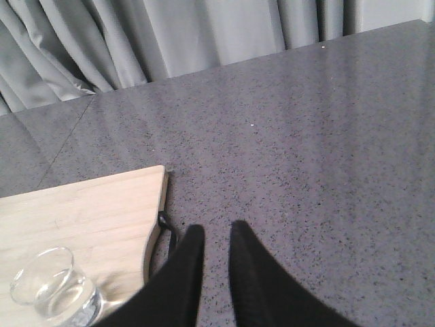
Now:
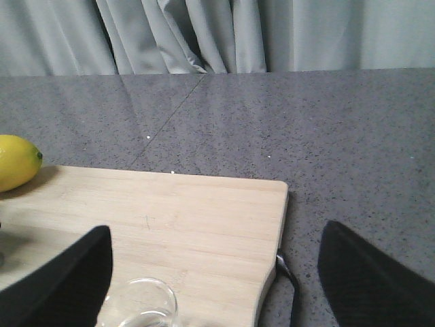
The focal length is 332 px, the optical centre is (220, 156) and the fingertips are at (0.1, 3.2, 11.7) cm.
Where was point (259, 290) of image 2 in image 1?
[146, 241]
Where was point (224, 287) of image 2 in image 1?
[120, 248]
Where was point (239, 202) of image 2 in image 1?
[129, 188]
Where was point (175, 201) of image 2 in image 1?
[78, 203]
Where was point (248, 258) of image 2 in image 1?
[137, 224]
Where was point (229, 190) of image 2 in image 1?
[120, 182]
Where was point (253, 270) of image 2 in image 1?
[141, 230]
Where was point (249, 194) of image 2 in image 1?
[136, 181]
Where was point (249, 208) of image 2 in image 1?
[136, 190]
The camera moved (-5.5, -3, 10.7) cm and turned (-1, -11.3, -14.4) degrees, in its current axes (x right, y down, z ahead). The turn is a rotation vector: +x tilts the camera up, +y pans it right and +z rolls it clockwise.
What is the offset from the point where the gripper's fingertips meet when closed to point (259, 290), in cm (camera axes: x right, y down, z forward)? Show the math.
Match in image 1: (146, 241)
Lens distortion: small
With the camera's turn undone = (146, 241) rotated by (1, 11.3, 14.4) degrees = (195, 220)
Parallax in y = 220 - 290 = -70 px
Pixels from centre = 220 - 156 = 64 px
Depth = (focal length × move down - pixels from centre × move ahead) / parallax = (332 × (-3) - 64 × 10.7) / (-70) = (-996 - 684.8) / (-70) = -1680.8 / (-70) = 24.0 cm
Right of the camera = (x - centre x) × depth / focal length = (259 - 220) × 24.0 / 332 = 2.8 cm
Down from the camera = (y - centre y) × depth / focal length = (290 - 156) × 24.0 / 332 = 9.7 cm
From the fingertips = (right, down, depth) - fingertips = (2.8, 9.7, 24.0) - (0.1, 3.2, 11.7) = (2.7, 6.5, 12.3) cm
If I closed now, would that point be between the fingertips? no
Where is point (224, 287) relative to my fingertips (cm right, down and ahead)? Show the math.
Match in image 1: (120, 248)
Lens distortion: small
With the camera's turn undone = (120, 248) rotated by (1, 11.3, 14.4) degrees = (170, 220)
Parallax in y = 220 - 287 = -67 px
Pixels from centre = 220 - 156 = 64 px
Depth = (focal length × move down - pixels from centre × move ahead) / parallax = (332 × (-3) - 64 × 10.7) / (-67) = (-996 - 684.8) / (-67) = -1680.8 / (-67) = 25.1 cm
Right of the camera = (x - centre x) × depth / focal length = (224 - 220) × 25.1 / 332 = 0.3 cm
Down from the camera = (y - centre y) × depth / focal length = (287 - 156) × 25.1 / 332 = 9.9 cm
From the fingertips = (right, down, depth) - fingertips = (0.3, 9.9, 25.1) - (0.1, 3.2, 11.7) = (0.2, 6.7, 13.4) cm
If I closed now, would that point be between the fingertips? no
